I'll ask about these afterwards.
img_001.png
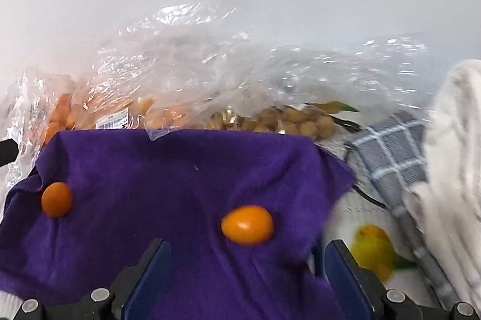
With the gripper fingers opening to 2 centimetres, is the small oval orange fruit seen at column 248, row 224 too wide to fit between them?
yes
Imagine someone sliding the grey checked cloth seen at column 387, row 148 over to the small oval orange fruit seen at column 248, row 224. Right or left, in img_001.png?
left
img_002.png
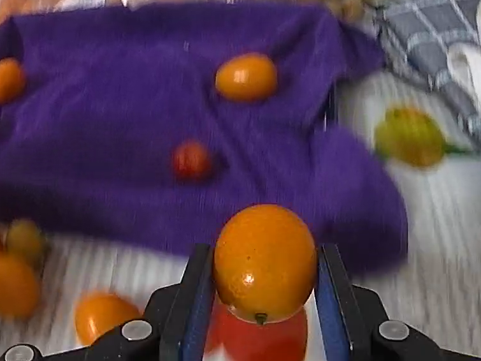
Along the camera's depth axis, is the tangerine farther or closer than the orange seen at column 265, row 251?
farther
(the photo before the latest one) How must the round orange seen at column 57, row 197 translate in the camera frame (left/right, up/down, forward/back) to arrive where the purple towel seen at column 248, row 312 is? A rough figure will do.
20 centimetres to the right; 8 centimetres down; 5 centimetres back
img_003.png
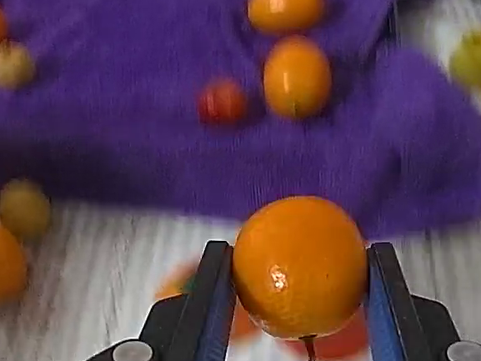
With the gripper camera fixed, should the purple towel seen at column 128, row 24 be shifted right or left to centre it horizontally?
right
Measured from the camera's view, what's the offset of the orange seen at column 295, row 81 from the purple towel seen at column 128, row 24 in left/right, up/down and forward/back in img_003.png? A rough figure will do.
11 centimetres to the right; 5 centimetres down; 9 centimetres back
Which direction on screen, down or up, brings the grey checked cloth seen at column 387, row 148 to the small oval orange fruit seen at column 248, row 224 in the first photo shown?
down
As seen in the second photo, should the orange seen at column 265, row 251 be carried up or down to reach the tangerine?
up
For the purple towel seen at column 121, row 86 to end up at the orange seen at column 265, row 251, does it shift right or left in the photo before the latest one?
right
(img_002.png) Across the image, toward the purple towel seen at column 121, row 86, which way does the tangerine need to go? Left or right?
right
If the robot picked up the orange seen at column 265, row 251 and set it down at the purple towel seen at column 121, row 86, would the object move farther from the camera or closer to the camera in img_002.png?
farther
